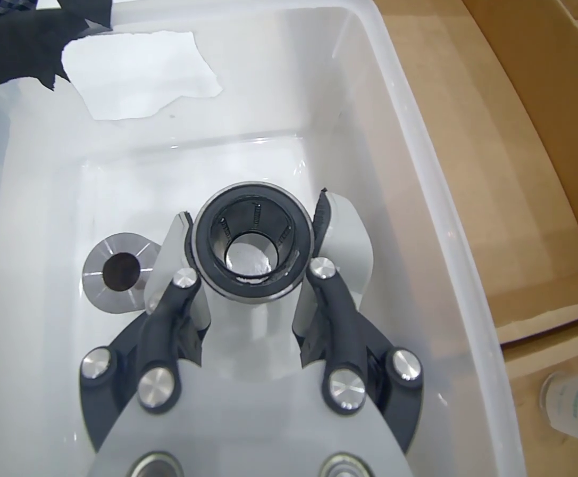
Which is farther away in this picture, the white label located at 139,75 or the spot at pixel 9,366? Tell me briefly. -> The spot at pixel 9,366 lies farther out.
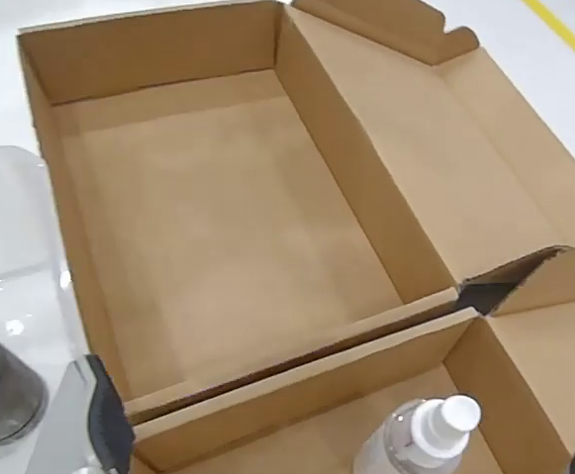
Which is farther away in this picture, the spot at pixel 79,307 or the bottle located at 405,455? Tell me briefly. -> The spot at pixel 79,307 lies farther out.
